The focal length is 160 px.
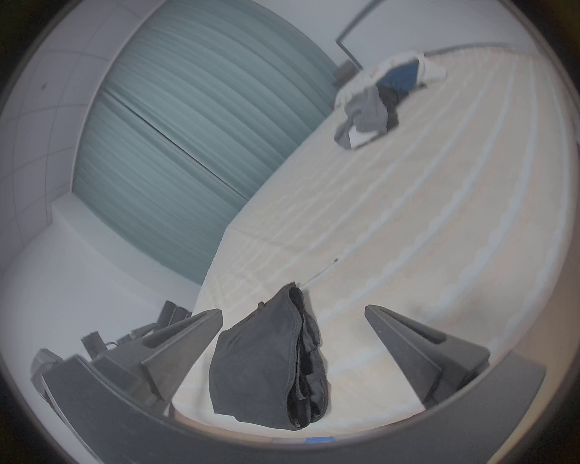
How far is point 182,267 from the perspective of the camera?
199.8 centimetres

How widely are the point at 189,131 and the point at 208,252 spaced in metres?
1.458

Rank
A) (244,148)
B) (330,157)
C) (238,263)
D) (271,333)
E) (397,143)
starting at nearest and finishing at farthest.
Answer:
(271,333) → (397,143) → (330,157) → (238,263) → (244,148)

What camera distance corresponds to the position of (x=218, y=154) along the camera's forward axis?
1394 millimetres

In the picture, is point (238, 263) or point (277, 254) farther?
point (238, 263)

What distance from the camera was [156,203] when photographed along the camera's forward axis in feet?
4.889

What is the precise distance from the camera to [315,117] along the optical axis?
134.0 cm

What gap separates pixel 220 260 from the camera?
910mm

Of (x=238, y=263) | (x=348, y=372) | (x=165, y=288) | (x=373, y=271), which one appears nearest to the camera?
(x=348, y=372)

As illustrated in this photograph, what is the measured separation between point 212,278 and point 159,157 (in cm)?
147.4

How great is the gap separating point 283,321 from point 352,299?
4.89 inches

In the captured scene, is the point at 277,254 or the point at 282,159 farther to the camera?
the point at 282,159

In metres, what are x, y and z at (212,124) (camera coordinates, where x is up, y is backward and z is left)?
(1.042, -1.233, 0.746)

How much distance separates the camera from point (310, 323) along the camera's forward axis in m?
0.215

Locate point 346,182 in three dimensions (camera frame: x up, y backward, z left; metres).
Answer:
(0.128, -0.377, -0.144)

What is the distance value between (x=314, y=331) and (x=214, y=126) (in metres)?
1.744

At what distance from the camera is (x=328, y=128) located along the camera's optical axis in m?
0.854

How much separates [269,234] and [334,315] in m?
0.393

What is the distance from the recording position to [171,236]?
1.720 meters

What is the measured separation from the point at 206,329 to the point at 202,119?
1786 mm

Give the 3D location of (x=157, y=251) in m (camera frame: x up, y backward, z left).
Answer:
(-0.272, -1.789, 1.854)

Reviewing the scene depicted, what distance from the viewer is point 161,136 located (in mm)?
1167

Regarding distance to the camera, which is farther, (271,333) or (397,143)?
(397,143)
